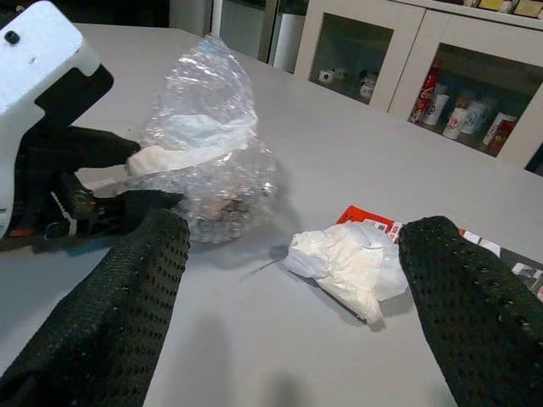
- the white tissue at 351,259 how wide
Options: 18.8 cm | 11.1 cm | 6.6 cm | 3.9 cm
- 6.6 cm
